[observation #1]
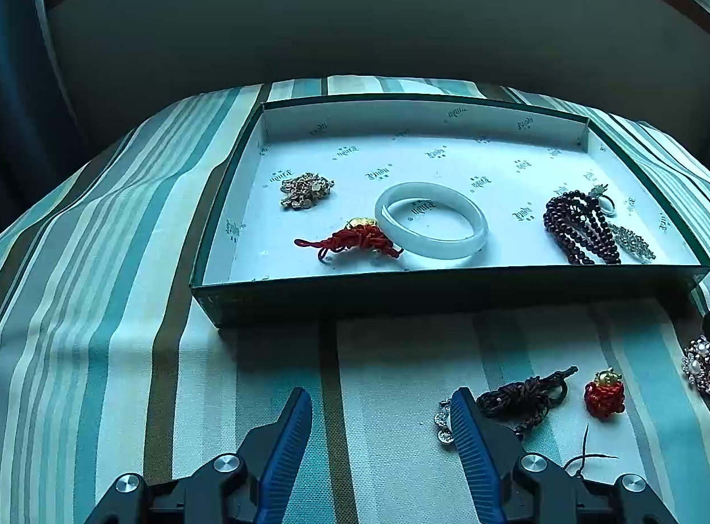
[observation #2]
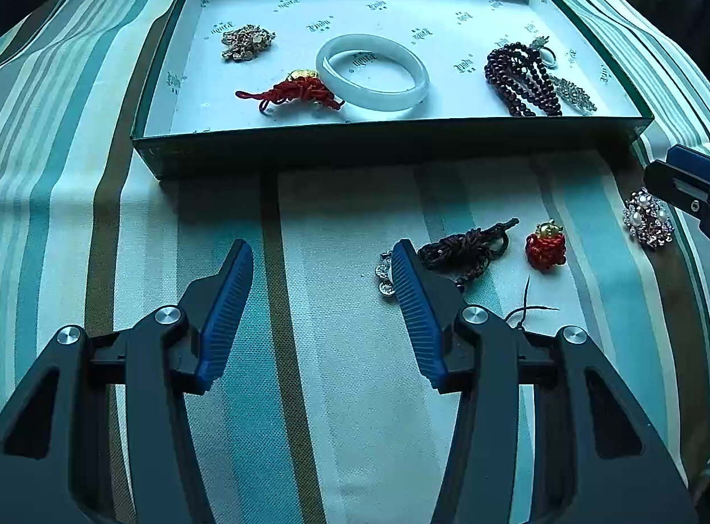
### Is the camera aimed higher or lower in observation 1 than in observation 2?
Higher

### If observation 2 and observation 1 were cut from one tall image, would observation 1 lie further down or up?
Up

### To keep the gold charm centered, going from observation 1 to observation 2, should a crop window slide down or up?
Up

